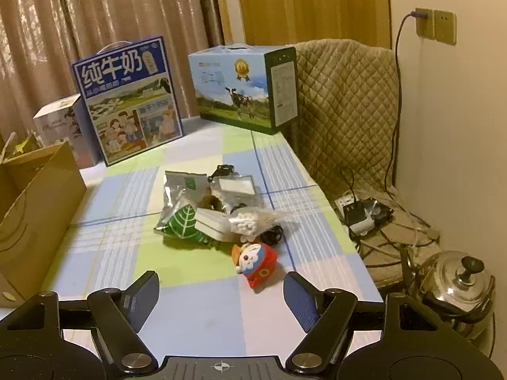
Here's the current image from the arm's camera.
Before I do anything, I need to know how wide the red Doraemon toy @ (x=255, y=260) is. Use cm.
4.9 cm.

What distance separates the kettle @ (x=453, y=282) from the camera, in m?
0.426 m.

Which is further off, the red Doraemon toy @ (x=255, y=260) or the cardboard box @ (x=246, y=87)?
The cardboard box.

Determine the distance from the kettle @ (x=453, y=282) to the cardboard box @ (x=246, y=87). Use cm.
62.9 cm.

